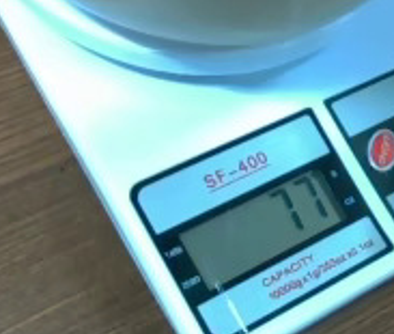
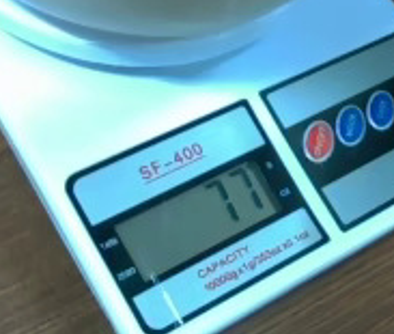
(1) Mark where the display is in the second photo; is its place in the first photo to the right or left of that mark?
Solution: right
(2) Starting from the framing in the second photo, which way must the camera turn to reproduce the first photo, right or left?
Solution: left
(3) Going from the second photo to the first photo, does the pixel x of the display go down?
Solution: no
